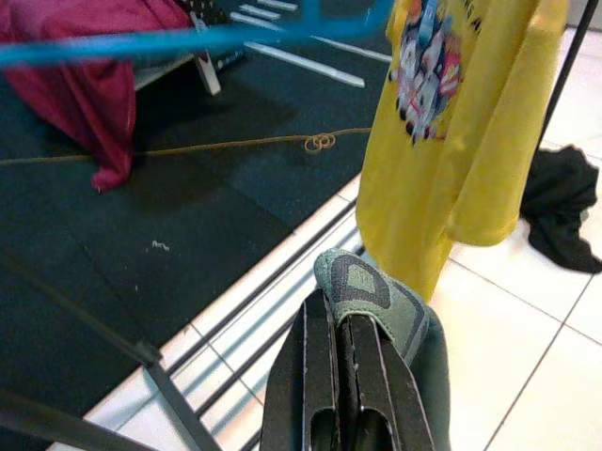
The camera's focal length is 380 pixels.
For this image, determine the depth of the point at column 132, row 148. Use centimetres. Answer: Maybe 128.4 cm.
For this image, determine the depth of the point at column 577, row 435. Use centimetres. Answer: Maybe 68.8 cm.
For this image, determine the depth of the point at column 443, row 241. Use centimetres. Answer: Maybe 49.4 cm.
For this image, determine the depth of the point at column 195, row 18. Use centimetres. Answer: Maybe 117.8 cm.
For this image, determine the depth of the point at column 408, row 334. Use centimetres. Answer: Maybe 11.0 cm.
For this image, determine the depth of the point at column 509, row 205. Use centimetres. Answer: Maybe 36.5 cm.
